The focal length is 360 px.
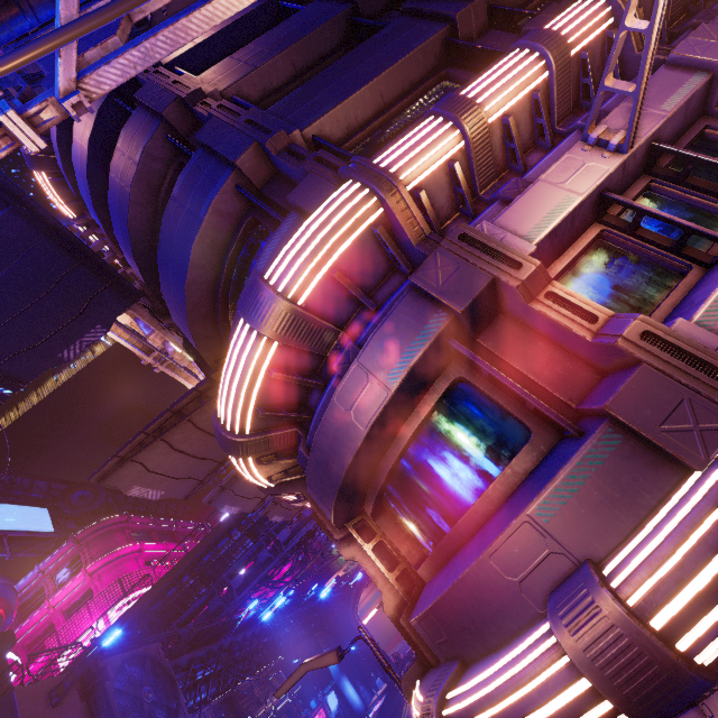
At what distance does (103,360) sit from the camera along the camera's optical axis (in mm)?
76625

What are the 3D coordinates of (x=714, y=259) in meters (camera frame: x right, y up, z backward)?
(4.18, 1.17, -4.23)

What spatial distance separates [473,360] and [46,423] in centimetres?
9406

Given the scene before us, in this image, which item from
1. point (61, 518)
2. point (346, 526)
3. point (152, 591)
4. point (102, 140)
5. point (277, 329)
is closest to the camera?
point (277, 329)

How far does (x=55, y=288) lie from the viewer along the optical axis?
8812 millimetres

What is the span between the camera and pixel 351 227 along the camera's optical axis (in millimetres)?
4512

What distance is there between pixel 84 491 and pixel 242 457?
2249 inches

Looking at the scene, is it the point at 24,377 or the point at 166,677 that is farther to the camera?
the point at 166,677

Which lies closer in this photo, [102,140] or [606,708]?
[606,708]

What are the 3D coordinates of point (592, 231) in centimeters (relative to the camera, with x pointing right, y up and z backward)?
(316, 172, -486)

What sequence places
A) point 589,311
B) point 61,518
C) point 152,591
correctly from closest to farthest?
point 589,311, point 152,591, point 61,518

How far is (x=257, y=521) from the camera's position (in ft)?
97.1

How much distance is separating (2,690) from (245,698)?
35338mm

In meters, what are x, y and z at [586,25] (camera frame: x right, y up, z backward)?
(3.41, 5.00, -5.38)

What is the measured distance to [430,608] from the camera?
13.6 ft

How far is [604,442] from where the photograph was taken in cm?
307

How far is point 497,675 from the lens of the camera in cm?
312

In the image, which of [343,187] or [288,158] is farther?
[288,158]

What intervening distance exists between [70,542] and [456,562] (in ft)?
189

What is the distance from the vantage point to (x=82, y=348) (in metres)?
10.0

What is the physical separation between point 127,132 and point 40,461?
88956 millimetres

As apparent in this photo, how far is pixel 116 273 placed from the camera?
31.2 ft

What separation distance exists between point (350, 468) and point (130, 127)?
29.3ft
